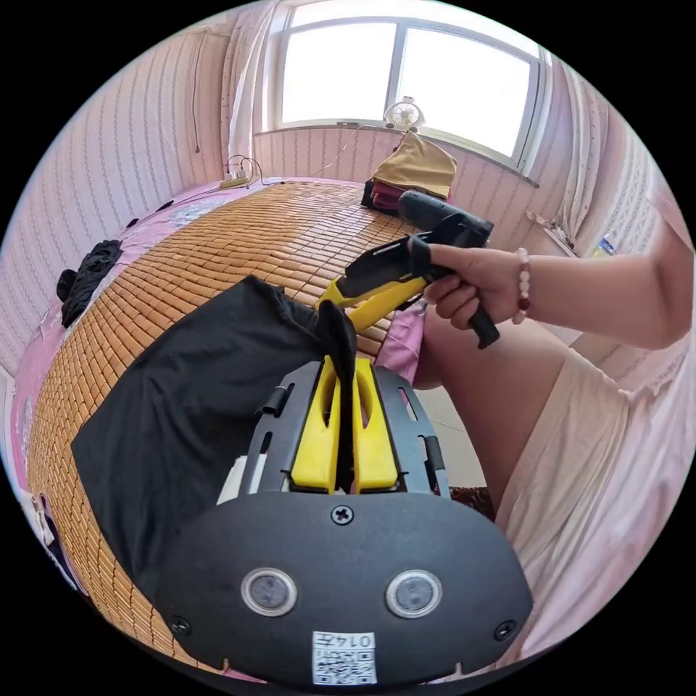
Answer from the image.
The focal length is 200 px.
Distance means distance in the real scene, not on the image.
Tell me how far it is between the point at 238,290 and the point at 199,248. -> 31.9 centimetres
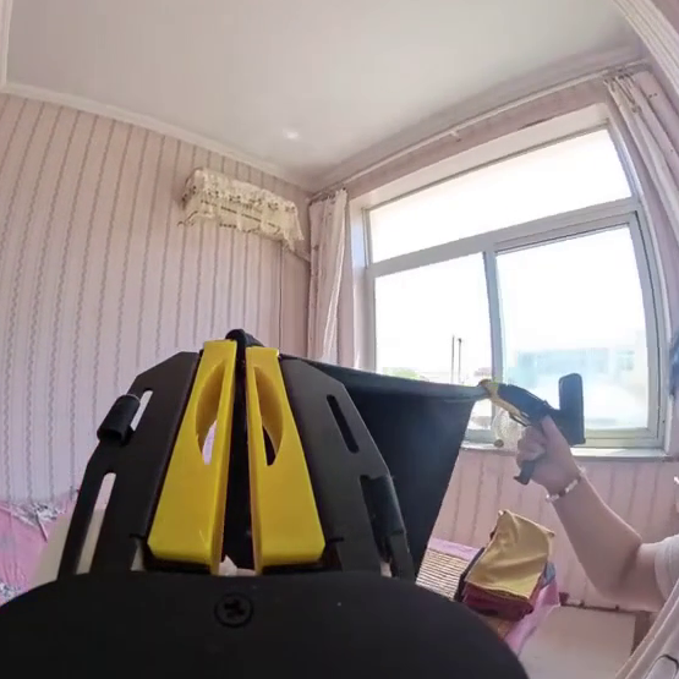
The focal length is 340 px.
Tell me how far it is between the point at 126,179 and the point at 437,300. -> 228.4 centimetres
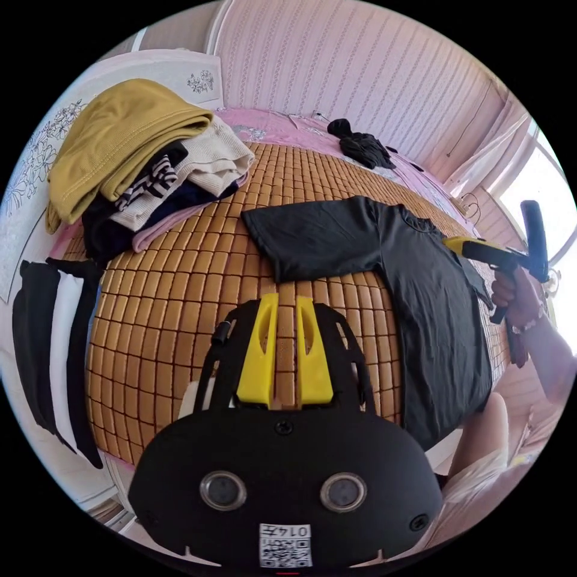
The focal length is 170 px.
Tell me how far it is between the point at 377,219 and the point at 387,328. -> 25.9 centimetres
